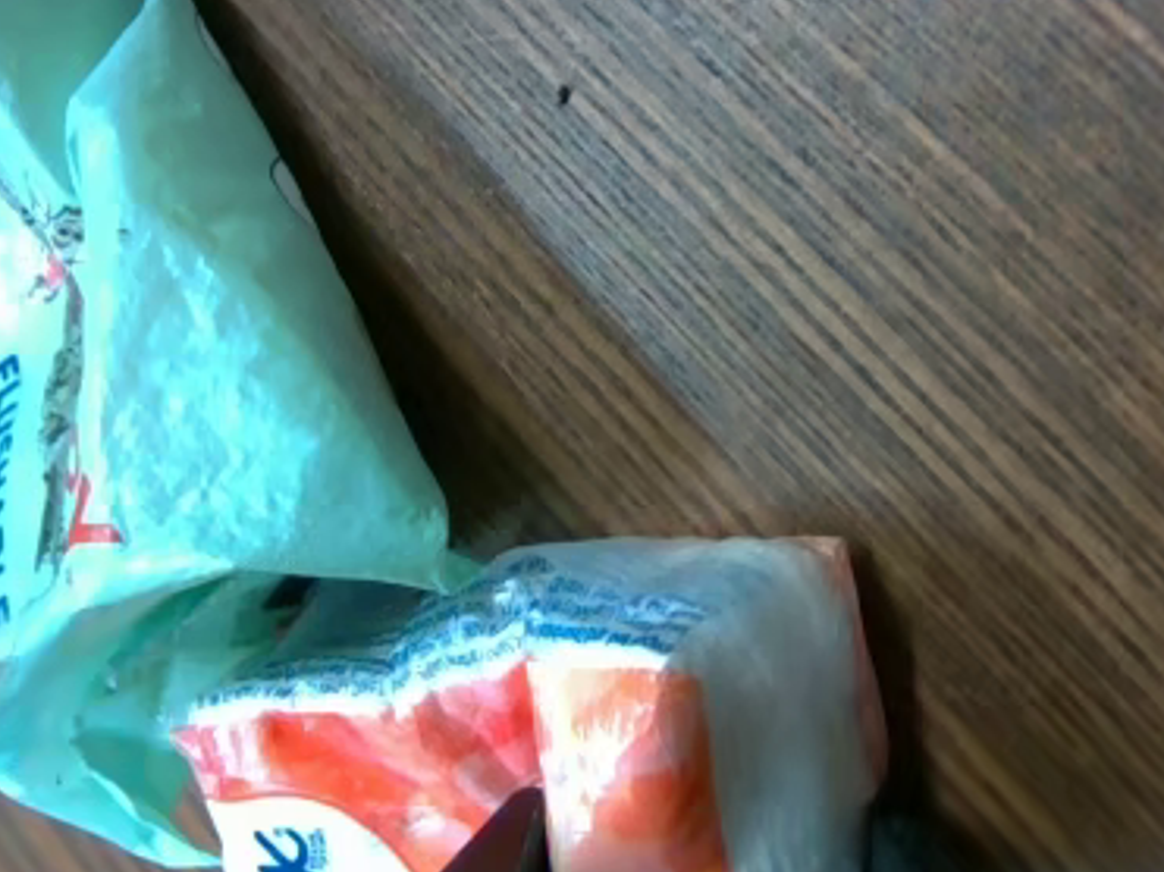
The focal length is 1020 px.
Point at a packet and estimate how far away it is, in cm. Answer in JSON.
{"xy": [635, 675], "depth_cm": 7.0}
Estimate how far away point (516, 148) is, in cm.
9.8
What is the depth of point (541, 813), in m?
0.082
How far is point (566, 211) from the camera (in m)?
0.097
